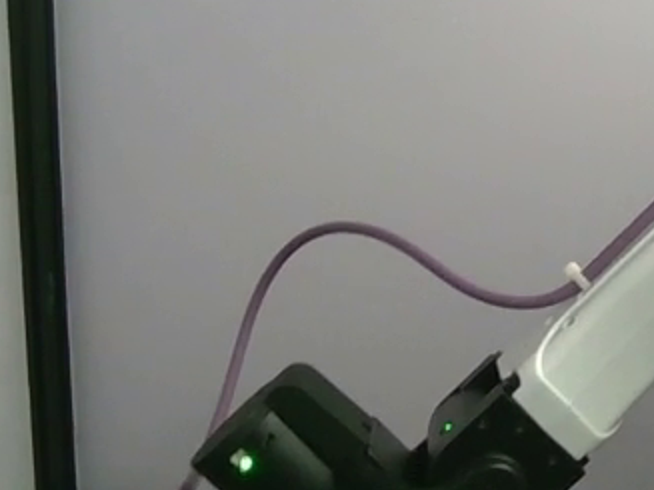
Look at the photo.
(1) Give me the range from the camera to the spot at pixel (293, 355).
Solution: The depth is 87.5cm.
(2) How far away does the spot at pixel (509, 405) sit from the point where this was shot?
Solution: Maybe 38.2cm.
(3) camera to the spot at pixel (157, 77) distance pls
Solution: Roughly 88.8cm.
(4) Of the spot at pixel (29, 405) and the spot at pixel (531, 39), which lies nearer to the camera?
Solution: That would be the spot at pixel (531, 39).
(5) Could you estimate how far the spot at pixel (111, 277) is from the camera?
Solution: 94.0cm or so.
